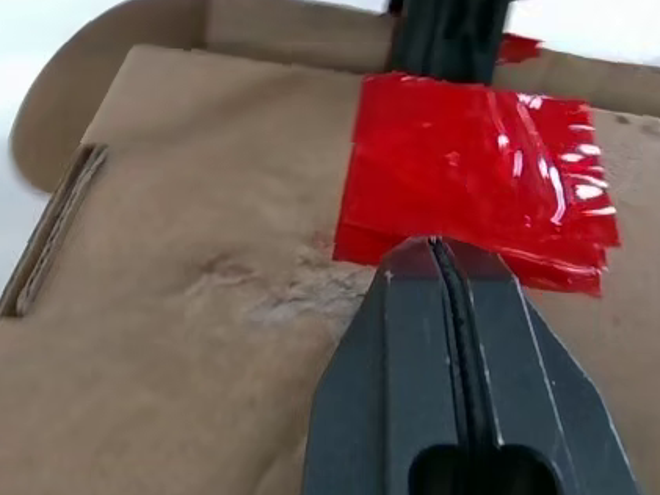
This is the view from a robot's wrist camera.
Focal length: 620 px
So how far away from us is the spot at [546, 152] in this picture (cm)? 11.5 centimeters.
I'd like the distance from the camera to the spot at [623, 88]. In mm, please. 146 millimeters.
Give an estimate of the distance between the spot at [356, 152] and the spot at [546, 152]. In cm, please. 3.6 centimeters.
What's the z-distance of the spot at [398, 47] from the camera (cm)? 12.1 centimeters.
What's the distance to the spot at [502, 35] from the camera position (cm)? 12.3 centimeters.
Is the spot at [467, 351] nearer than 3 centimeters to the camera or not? No.
